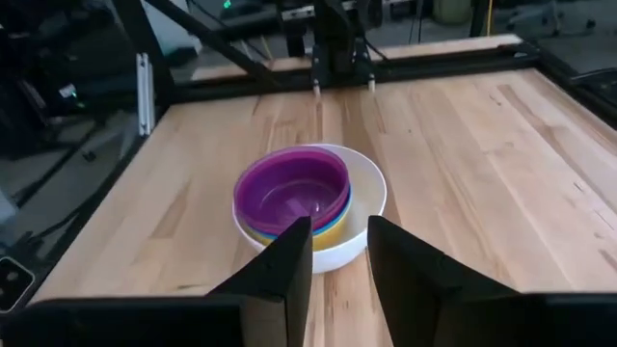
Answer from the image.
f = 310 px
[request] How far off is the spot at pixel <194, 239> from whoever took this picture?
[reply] Roughly 14.5 inches.
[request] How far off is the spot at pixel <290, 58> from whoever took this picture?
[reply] Roughly 30.3 inches.
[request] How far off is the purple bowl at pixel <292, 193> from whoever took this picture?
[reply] Roughly 14.2 inches.
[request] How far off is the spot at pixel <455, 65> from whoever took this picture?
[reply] Roughly 23.9 inches.
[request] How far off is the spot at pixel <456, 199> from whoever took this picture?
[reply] Roughly 14.5 inches.
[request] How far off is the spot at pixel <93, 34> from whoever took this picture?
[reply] Roughly 29.3 inches.
